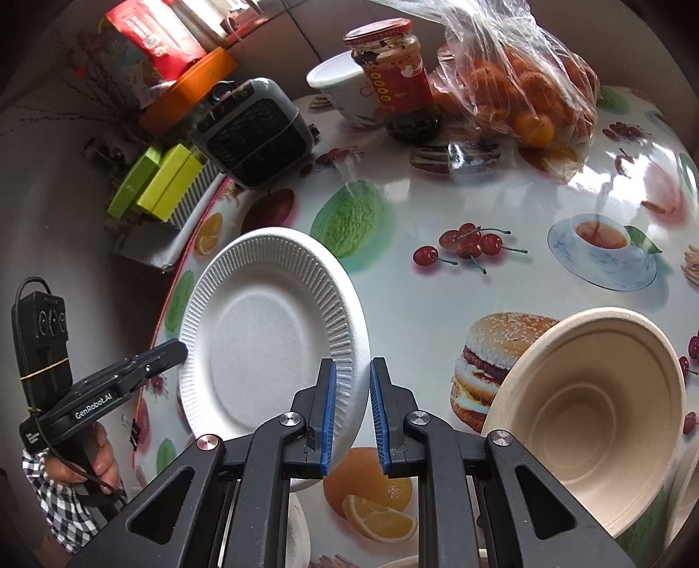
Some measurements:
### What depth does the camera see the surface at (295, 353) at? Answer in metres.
Looks like 0.153 m.

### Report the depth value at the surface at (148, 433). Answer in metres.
0.278 m.

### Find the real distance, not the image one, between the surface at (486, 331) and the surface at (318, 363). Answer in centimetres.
Roughly 10.8 cm.

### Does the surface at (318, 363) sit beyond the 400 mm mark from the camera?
no

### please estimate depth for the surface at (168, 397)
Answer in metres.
0.275 m from the camera.

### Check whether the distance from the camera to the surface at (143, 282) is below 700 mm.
no

